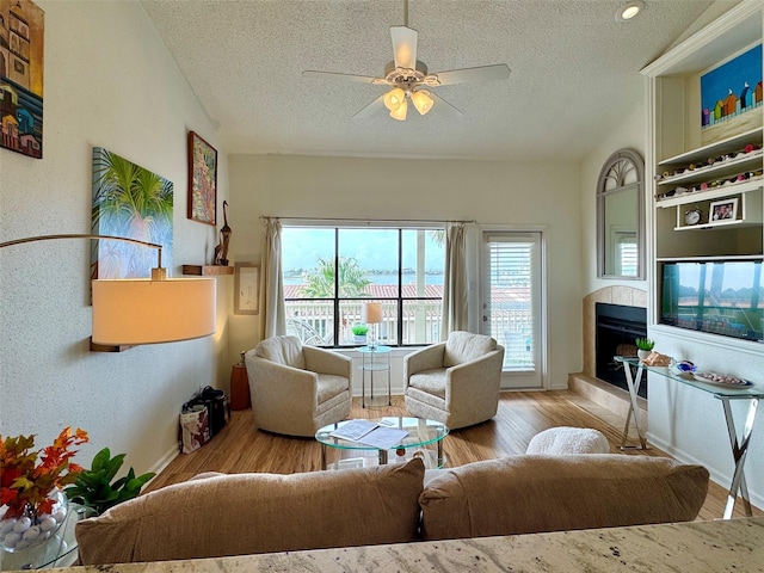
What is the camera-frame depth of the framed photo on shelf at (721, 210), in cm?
258.6
